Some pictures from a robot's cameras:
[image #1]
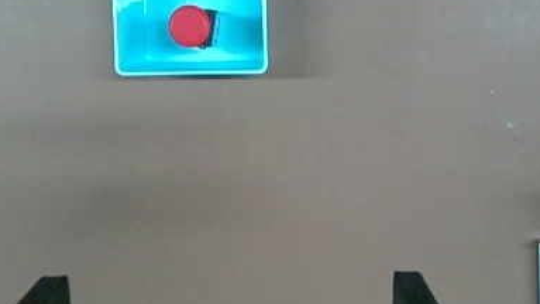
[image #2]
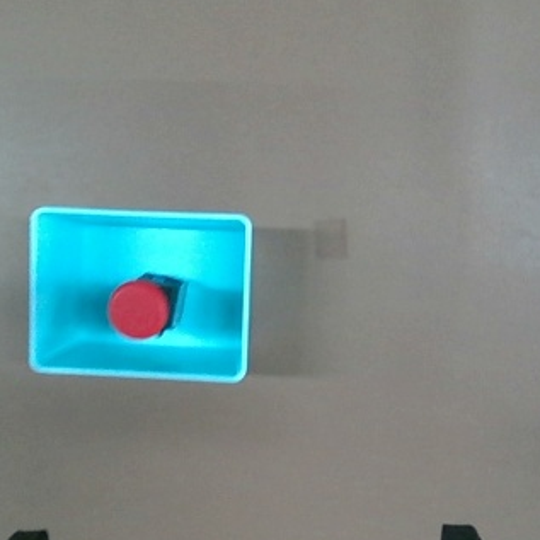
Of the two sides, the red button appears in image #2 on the left.
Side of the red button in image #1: left.
